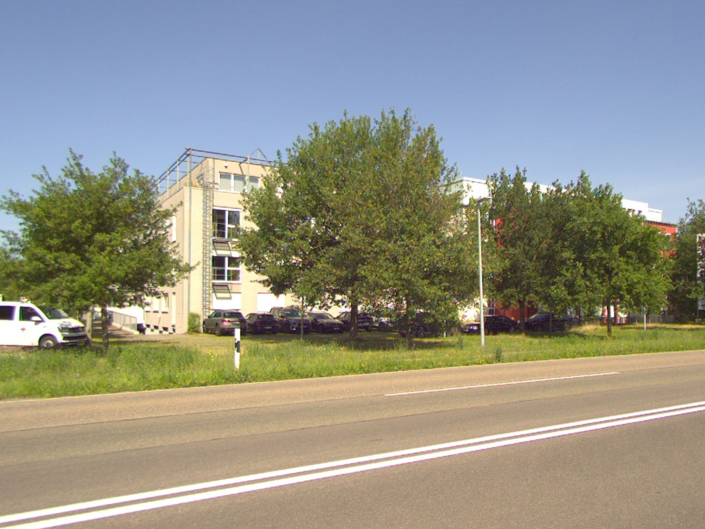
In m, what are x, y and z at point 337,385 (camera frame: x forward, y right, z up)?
(9.52, -0.27, -2.08)

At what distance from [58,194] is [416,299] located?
14.3 meters

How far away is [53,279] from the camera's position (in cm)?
1583

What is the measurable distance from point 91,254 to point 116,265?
0.74m

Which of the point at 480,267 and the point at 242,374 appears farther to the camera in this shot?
the point at 480,267

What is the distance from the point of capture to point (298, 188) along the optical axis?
85.5ft

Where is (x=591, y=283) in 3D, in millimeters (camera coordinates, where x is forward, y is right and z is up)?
(30945, 13792, -1061)

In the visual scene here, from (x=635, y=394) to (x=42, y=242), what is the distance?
55.3ft

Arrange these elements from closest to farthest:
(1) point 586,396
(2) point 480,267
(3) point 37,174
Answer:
(1) point 586,396 < (3) point 37,174 < (2) point 480,267

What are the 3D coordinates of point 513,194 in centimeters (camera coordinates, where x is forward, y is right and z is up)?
(3748, 1121, 468)

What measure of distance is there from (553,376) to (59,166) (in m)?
16.3

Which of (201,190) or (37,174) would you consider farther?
(201,190)

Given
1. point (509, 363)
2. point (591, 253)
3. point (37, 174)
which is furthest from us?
point (591, 253)

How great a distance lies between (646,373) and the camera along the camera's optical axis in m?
10.8

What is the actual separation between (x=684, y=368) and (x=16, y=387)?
44.4 ft

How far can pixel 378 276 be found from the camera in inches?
796

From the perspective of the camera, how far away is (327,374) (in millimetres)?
11322

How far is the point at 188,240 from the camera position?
134ft

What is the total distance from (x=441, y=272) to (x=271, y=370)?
42.5ft

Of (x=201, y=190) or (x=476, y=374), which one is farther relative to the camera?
(x=201, y=190)

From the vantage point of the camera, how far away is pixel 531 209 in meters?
34.3

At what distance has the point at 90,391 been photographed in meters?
9.18

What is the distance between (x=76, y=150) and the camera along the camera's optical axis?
1771 cm
